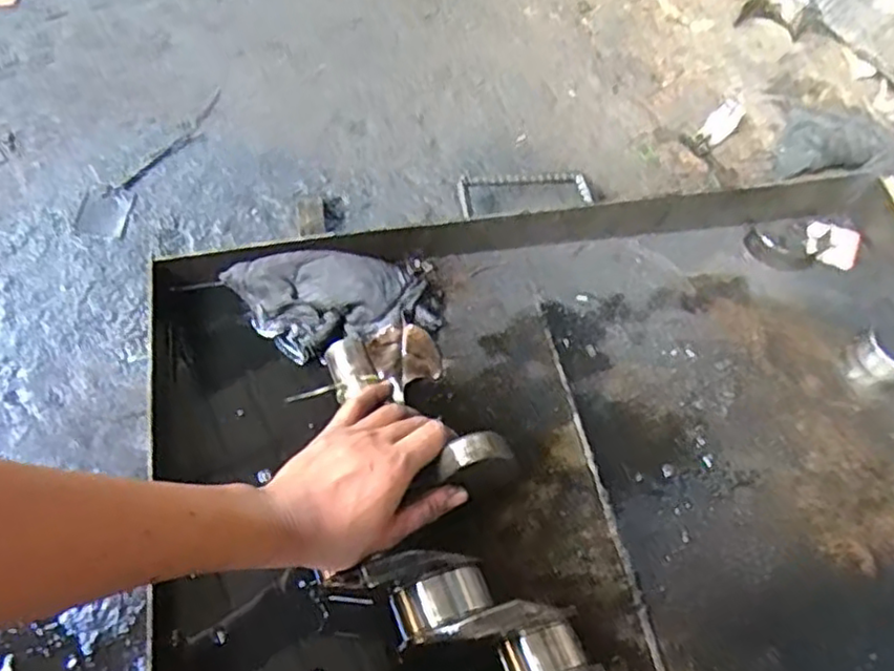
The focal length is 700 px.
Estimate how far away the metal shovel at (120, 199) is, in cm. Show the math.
Opposite edges: (216, 91), (102, 241)
Real span ≈ 20.1 cm
Apparent span = √((216 − 102)² + (241 − 91)²) = 188 px
Depth = focal length × real span / apparent span = 700 × 20.1 / 188 = 74.8 cm
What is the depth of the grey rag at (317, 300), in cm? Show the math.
Opposite edges: (247, 317), (430, 272)
Real span ≈ 17.1 cm
Apparent span = √((430 − 247)² + (317 − 272)²) = 188 px
Depth = focal length × real span / apparent span = 700 × 17.1 / 188 = 63.7 cm
